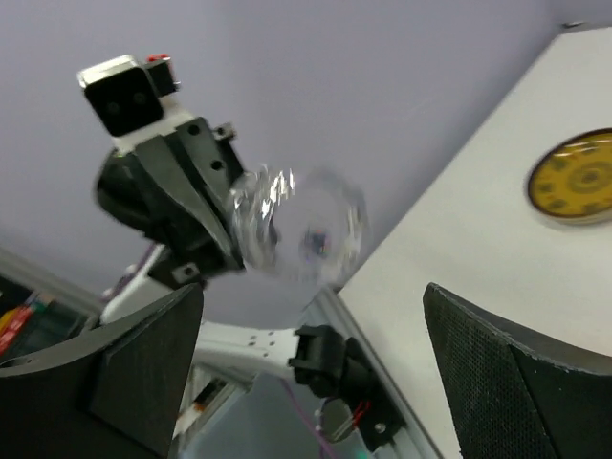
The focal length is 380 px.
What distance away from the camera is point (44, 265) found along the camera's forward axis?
2.165 feet

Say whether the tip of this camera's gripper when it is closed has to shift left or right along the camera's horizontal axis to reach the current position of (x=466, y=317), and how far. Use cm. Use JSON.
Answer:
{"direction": "right", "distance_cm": 4.4}

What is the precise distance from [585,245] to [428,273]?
0.240 metres

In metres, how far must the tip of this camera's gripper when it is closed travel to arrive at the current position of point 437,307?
0.049

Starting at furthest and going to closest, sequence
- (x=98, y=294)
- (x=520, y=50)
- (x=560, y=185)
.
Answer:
(x=520, y=50), (x=98, y=294), (x=560, y=185)

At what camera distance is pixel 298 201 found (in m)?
0.159

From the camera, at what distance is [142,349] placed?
9.6 centimetres

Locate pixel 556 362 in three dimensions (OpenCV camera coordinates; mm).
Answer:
(43, 23, 66)

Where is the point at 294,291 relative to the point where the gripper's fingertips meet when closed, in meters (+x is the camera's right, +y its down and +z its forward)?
(-0.043, 0.108, 0.707)

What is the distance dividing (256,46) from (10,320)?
10.900 feet

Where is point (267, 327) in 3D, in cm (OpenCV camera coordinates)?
(-10.8, 21.3, 87.1)

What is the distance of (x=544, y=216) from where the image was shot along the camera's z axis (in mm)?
543

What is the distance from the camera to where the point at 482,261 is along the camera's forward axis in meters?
0.582

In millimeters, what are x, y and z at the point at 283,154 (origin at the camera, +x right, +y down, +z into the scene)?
(-59, -158, 732)

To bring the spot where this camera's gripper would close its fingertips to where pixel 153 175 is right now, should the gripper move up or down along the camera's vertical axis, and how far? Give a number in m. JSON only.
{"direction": "up", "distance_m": 0.056}

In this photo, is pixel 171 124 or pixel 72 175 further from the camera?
pixel 72 175

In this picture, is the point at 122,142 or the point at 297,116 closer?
the point at 122,142

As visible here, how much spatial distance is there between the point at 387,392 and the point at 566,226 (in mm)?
346

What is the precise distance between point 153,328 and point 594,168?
60.1cm

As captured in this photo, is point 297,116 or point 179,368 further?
point 297,116

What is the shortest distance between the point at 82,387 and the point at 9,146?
69.3 cm

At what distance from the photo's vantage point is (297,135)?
726mm

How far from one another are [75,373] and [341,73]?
2.379 ft

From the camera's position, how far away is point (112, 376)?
0.268ft

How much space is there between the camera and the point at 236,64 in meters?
0.649

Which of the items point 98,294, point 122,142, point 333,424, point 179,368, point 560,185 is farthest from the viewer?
point 98,294

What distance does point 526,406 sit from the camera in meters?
0.075
